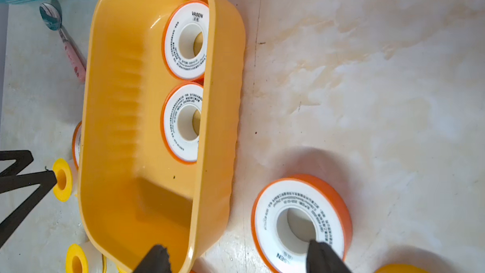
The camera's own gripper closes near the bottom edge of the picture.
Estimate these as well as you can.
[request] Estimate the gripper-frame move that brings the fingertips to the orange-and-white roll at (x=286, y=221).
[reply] You'd move 3.6 centimetres to the right, 8.3 centimetres down and 9.0 centimetres forward.
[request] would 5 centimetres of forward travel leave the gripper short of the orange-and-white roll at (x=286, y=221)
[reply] yes
